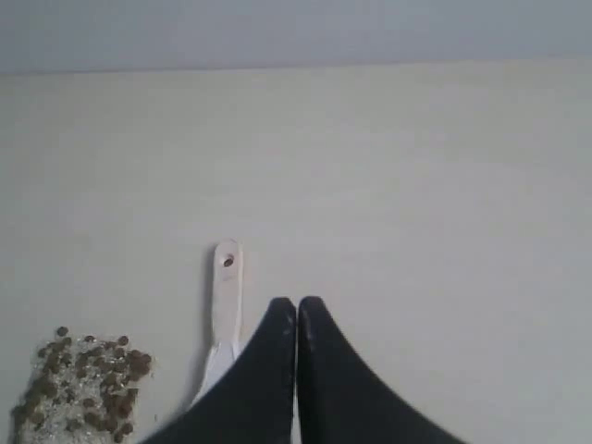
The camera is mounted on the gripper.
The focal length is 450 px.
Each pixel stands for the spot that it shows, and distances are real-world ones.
**Question:** How far is the spot at (218, 268) from the spot at (534, 85)?
**Answer:** 38.0 centimetres

**Question:** Going by depth from the camera, is the spot at (534, 85) the nearer one relative to the spot at (494, 385)?
**Answer:** nope

**Question:** Let me know the depth of the spot at (536, 400).
**Answer:** 30.9 centimetres

**Question:** what is the distance from camera to the spot at (561, 86) minus the distance to the spot at (218, 268)
**Answer:** 6.7 centimetres

**Question:** farther from camera: the spot at (573, 141) or the spot at (23, 54)?
**Answer:** the spot at (23, 54)

